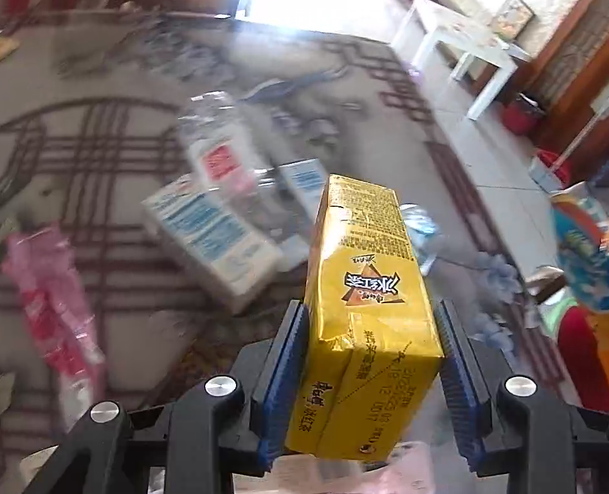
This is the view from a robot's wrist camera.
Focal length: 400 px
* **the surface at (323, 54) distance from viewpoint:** 55cm
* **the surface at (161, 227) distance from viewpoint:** 28cm
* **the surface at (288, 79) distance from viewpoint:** 49cm
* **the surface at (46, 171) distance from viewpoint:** 31cm
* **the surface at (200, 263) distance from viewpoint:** 27cm
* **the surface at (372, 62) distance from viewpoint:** 58cm
